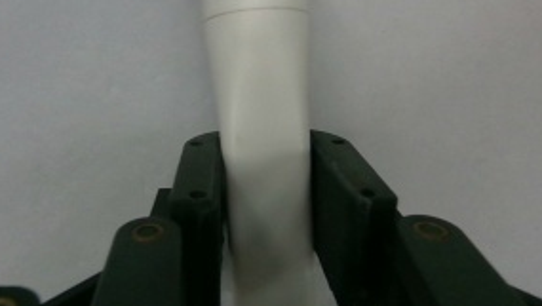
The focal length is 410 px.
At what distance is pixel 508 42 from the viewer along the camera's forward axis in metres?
0.12

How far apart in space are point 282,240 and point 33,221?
0.236ft

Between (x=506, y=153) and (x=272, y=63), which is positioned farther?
(x=506, y=153)

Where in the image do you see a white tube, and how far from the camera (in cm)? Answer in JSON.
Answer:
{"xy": [259, 128], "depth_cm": 8.0}

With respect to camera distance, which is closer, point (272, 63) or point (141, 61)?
point (272, 63)

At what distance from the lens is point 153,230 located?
65mm

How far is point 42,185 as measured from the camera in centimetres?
10.8

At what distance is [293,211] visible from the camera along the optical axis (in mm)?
84

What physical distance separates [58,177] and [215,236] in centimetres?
6.3

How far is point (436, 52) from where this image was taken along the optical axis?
117 mm

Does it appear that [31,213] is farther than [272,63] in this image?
Yes

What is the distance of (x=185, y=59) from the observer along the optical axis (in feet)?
0.36

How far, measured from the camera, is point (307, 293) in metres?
0.09

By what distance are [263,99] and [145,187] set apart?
5.0 cm

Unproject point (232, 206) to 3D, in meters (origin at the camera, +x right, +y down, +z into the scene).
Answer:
(-0.008, 0.011, 0.084)

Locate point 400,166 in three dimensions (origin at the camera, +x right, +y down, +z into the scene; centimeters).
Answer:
(3.5, 0.4, 11.8)

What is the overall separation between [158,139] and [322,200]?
5.0cm

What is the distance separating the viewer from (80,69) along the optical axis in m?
0.11
